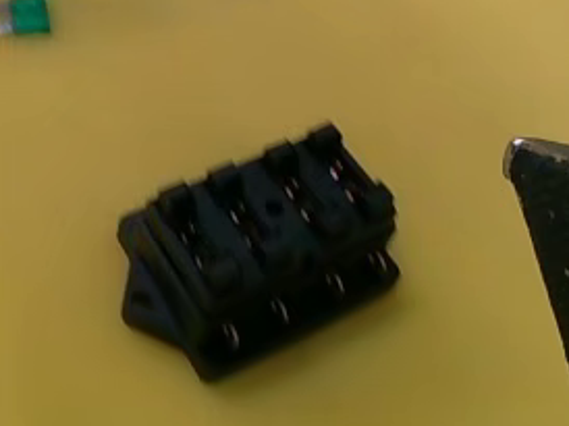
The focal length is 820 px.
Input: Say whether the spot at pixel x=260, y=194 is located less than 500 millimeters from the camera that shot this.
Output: Yes
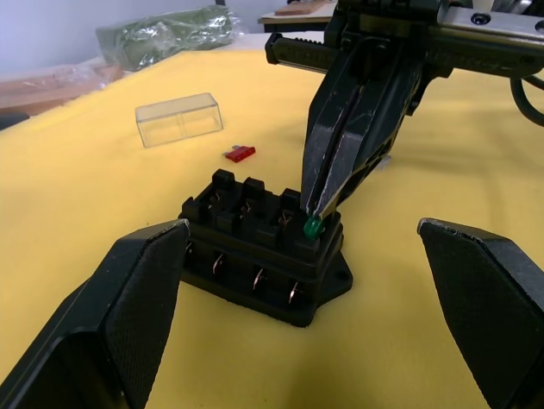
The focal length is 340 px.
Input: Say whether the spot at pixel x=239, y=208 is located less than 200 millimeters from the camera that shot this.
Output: Yes
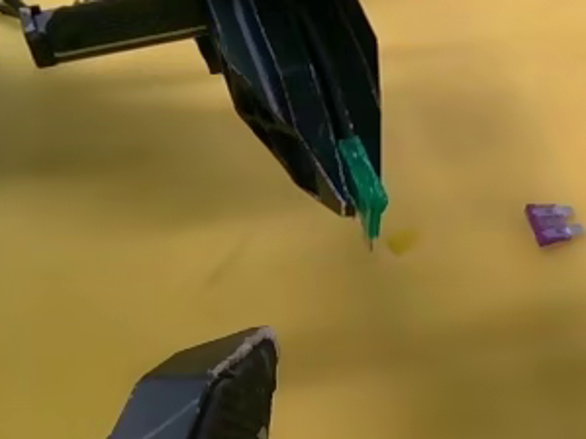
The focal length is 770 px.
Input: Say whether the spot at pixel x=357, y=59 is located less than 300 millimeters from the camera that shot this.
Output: Yes
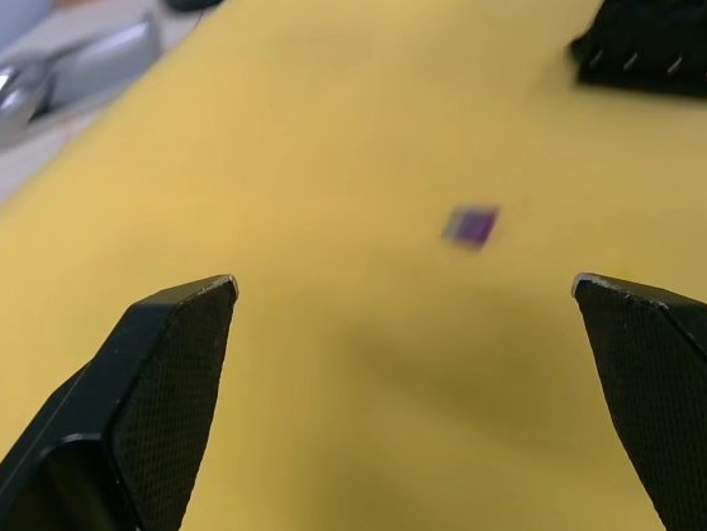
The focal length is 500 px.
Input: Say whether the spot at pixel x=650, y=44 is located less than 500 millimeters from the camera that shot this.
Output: Yes
